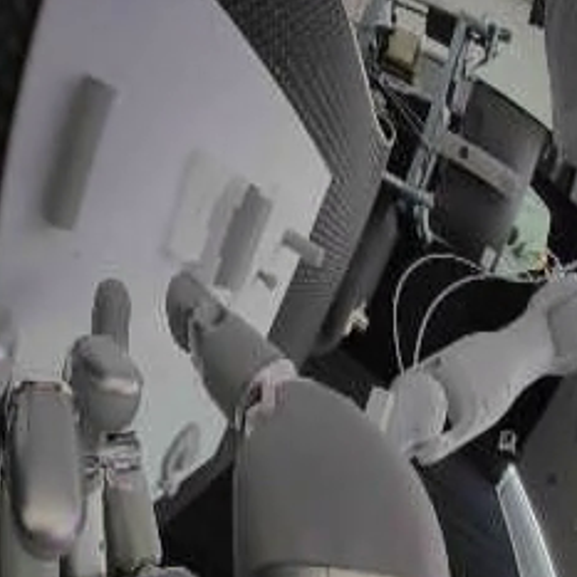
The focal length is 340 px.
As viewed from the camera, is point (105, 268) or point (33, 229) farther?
point (105, 268)

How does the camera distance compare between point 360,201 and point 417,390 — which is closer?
point 417,390

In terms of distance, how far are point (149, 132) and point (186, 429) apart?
27.0 cm

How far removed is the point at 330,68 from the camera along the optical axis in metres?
0.336

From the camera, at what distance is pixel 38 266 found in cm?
11.9

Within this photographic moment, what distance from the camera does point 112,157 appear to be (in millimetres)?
140

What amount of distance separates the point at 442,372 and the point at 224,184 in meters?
0.411

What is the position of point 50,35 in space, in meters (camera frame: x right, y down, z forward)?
(-0.077, -0.082, 0.093)

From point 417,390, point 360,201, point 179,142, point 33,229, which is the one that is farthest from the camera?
point 360,201

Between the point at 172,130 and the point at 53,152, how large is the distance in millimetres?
71

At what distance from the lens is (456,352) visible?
489 millimetres

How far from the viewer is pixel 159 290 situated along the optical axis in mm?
209

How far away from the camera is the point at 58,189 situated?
0.107 meters

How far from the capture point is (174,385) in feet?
0.912

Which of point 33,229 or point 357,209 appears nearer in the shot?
point 33,229

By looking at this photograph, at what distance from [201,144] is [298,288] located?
339 millimetres

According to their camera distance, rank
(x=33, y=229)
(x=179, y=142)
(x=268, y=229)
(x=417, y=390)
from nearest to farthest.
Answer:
(x=33, y=229) < (x=179, y=142) < (x=268, y=229) < (x=417, y=390)

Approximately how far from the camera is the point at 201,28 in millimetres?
164

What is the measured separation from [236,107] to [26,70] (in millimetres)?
141

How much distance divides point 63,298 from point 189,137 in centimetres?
10.3

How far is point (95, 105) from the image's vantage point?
0.346ft

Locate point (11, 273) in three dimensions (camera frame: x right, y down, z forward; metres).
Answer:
(-0.113, -0.011, 0.106)

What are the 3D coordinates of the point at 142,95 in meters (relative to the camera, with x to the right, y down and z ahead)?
(-0.063, -0.078, 0.144)
